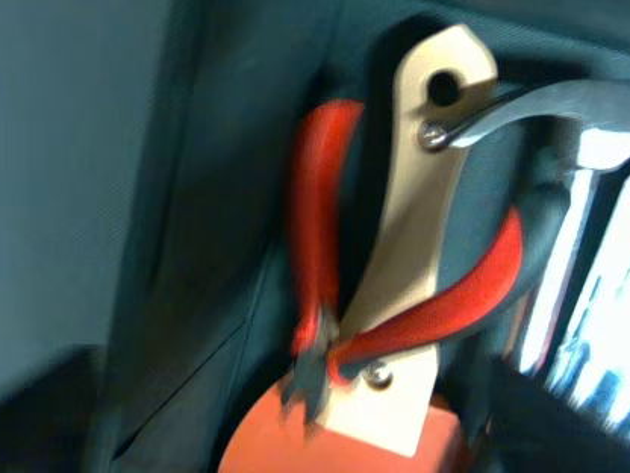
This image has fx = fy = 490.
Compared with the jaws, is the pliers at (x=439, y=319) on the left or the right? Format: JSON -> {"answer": "right"}
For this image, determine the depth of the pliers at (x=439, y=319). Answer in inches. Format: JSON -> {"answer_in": 5.0}
